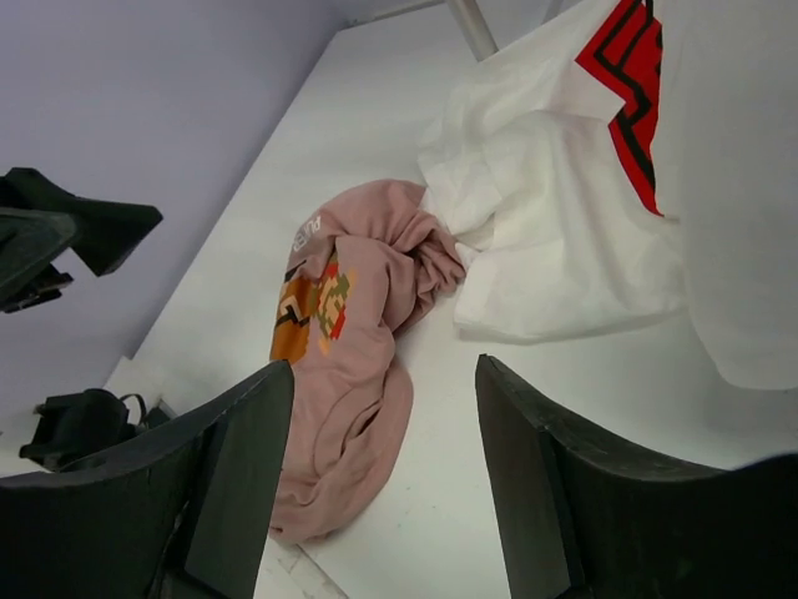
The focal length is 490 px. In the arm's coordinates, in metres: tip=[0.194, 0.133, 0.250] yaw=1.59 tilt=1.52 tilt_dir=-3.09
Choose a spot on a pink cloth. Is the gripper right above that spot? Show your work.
Pink cloth: at (369, 262)
Going straight down, the gripper lands at: (607, 515)
Offset right in the picture ~ -0.130 m
Offset up in the picture ~ 0.213 m
Picture right, in the arm's axes = (cos(yaw), sin(yaw)) = (cos(1.59), sin(1.59)) = (-0.019, 1.000)
Picture up, in the arm's axes = (-sin(yaw), cos(yaw)) = (-1.000, -0.019)
Move = offset right * picture right + offset up * picture up = -0.130 * (-0.019, 1.000) + 0.213 * (-1.000, -0.019) = (-0.211, -0.134) m
Target = tip + move = (0.194, 0.133) + (-0.211, -0.134) = (-0.017, -0.001) m
Distance to move = sqrt((-0.211)**2 + (-0.134)**2) = 0.250 m
Lined up (within 0.02 m)? 0.250 >= 0.02, so no
